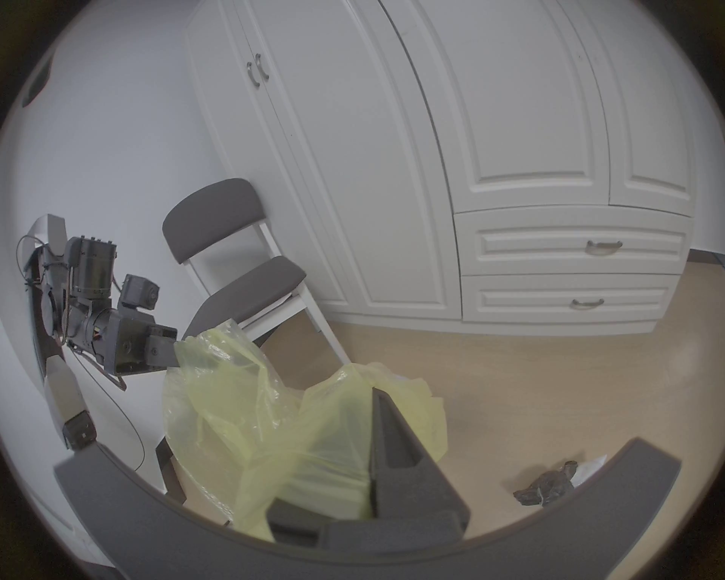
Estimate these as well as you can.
**Question:** Could you figure out which of the point at (414, 239) and the point at (413, 146) is farther away?
**Answer:** point at (414, 239)

**Question:** Tell me if the point at (448, 270) is beyond 100cm from the camera.
**Answer:** No.

**Question:** For this image, is the point at (258, 244) less than 190cm away from the camera?
**Answer:** Yes.

**Question:** Find the distance between the point at (354, 289) and the camera. I need it in centimetres.
**Answer:** 76.1

**Question:** Please tell me the depth of the point at (415, 357) as seen from the camera. I need it in centimetres.
**Answer:** 66.2

**Question:** Give me the depth of the point at (227, 156). I need it in centimetres.
**Answer:** 59.4

